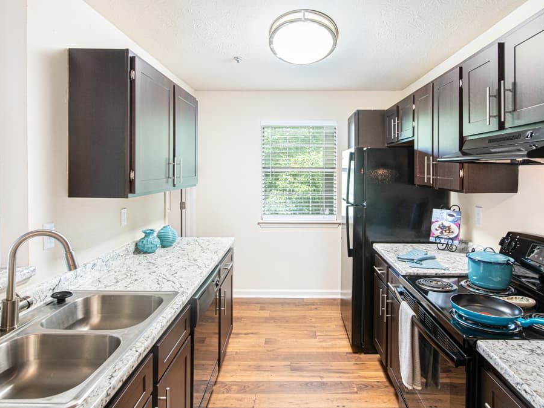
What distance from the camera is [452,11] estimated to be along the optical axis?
1.92 meters

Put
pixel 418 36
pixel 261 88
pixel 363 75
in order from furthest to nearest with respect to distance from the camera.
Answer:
pixel 261 88, pixel 363 75, pixel 418 36

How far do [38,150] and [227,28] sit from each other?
139 cm

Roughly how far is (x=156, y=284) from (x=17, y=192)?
0.74 meters

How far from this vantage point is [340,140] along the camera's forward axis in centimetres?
389

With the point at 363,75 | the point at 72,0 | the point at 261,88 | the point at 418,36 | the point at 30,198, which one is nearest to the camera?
the point at 30,198

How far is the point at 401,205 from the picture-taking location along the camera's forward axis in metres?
2.67

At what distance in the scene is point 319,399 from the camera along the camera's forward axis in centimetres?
220

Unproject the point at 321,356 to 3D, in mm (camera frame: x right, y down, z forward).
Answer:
(426, 1254, 2736)

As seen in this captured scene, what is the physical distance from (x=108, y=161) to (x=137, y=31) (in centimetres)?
120

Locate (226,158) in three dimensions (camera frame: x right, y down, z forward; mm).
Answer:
(-504, -538, 4032)

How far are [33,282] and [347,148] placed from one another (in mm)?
3096

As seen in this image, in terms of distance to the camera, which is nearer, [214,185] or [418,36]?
[418,36]

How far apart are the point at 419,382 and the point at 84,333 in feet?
4.89

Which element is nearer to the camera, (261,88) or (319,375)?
(319,375)

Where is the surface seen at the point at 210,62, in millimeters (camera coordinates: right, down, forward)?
(-521, -1252, 3036)

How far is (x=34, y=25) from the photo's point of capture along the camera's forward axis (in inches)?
64.2

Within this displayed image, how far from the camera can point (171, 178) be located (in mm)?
2337

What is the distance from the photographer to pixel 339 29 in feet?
7.44

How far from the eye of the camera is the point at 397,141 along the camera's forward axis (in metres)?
2.93

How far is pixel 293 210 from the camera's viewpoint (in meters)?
4.04

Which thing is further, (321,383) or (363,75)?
(363,75)

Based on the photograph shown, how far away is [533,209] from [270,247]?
2.75 metres
